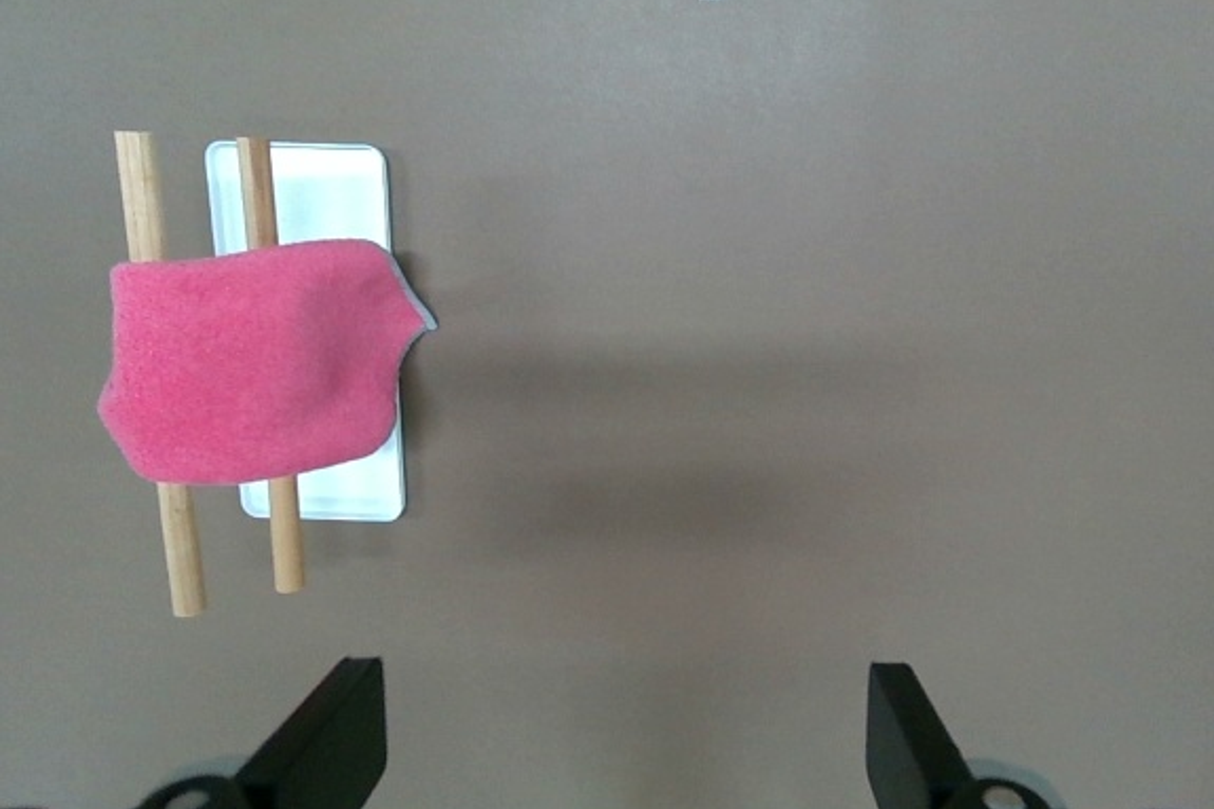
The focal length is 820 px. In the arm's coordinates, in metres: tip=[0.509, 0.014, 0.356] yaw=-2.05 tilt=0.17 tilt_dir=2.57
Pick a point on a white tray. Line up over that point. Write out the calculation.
White tray: at (330, 189)
Where the gripper would land: (673, 320)
Error right in the picture: about -0.204 m
Error up in the picture: about 0.085 m
Picture right, in the arm's axes = (cos(yaw), sin(yaw)) = (cos(-2.05), sin(-2.05)) = (-0.461, -0.887)
Picture up, in the arm's axes = (-sin(yaw), cos(yaw)) = (0.887, -0.461)
Move = error right * picture right + error up * picture up = -0.204 * (-0.461, -0.887) + 0.085 * (0.887, -0.461) = (0.169, 0.142) m
New position = tip + move = (0.509, 0.014) + (0.169, 0.142) = (0.678, 0.156) m
Length of the move = sqrt(0.169^2 + 0.142^2) = 0.221 m
Lined up already (within 0.02 m)? 0.221 >= 0.02, so no
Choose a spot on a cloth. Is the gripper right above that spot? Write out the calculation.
Cloth: at (256, 360)
Where the gripper would land: (673, 320)
Error right in the picture: about -0.199 m
Error up in the picture: about 0.009 m (measured in the arm's xy plane; from this camera angle, the point appears below the landing spot)
Picture right, in the arm's axes = (cos(yaw), sin(yaw)) = (cos(-2.05), sin(-2.05)) = (-0.461, -0.887)
Picture up, in the arm's axes = (-sin(yaw), cos(yaw)) = (0.887, -0.461)
Move = error right * picture right + error up * picture up = -0.199 * (-0.461, -0.887) + 0.009 * (0.887, -0.461) = (0.100, 0.172) m
New position = tip + move = (0.509, 0.014) + (0.100, 0.172) = (0.609, 0.186) m
Length of the move = sqrt(0.100^2 + 0.172^2) = 0.199 m
Lined up (within 0.02 m)? 0.199 >= 0.02, so no
